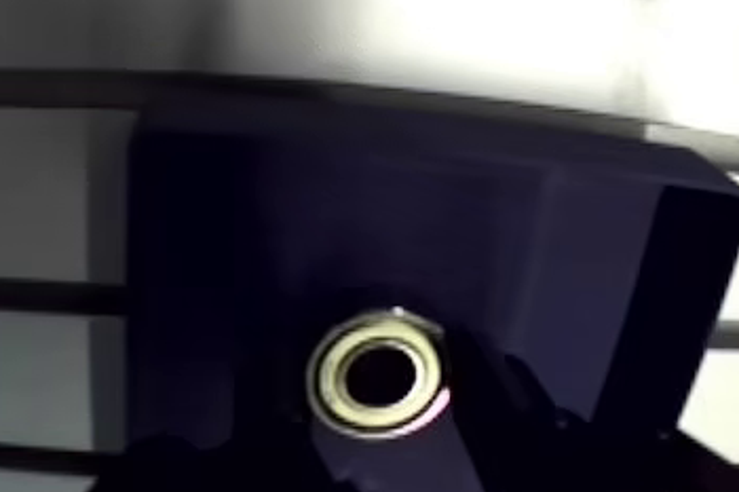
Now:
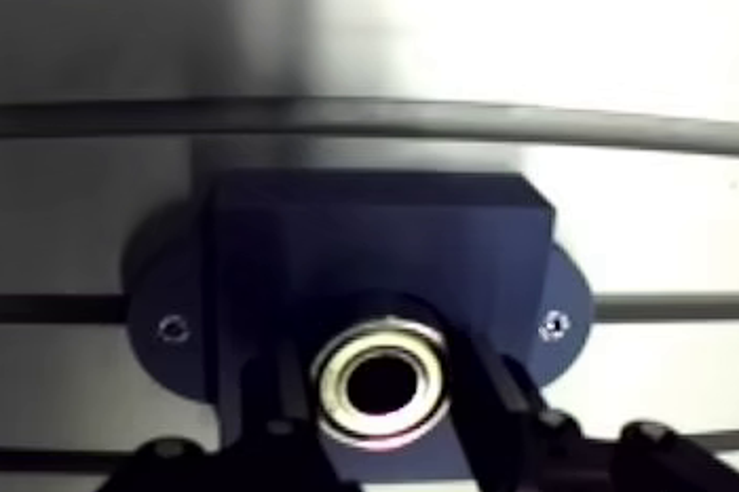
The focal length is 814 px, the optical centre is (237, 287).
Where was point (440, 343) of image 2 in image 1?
moved
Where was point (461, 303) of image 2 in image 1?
moved
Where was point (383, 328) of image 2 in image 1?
moved
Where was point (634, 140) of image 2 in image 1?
out of view
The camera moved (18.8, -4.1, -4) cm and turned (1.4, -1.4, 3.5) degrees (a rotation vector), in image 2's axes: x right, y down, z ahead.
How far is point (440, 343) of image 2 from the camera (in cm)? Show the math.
Same point in image 1: it moved, so can't triangulate
Estimated depth ~ 17.1 cm
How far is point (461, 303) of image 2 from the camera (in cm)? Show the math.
Same point in image 1: it moved, so can't triangulate
Estimated depth ~ 17.5 cm
